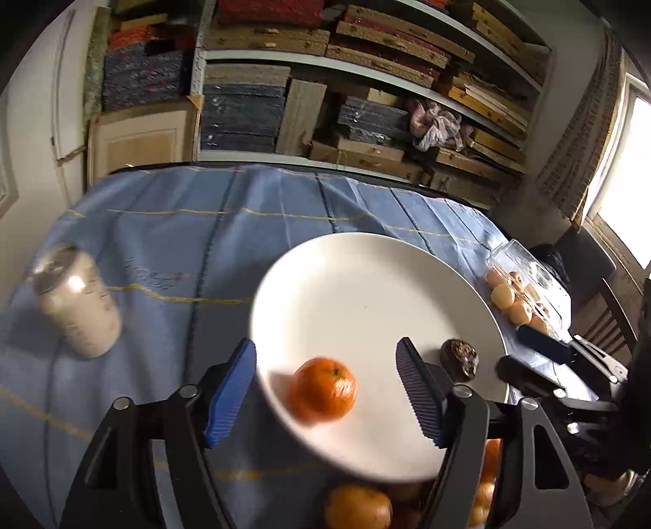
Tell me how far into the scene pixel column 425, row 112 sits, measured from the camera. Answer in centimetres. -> approx. 101.7 centimetres
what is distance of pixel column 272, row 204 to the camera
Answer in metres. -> approx. 0.368 metres
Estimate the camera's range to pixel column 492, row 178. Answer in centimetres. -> approx. 116.1 centimetres
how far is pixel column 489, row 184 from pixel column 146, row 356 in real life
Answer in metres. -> approx. 1.714 metres
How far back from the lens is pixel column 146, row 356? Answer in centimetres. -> approx. 16.7 centimetres
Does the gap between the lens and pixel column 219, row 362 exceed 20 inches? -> no
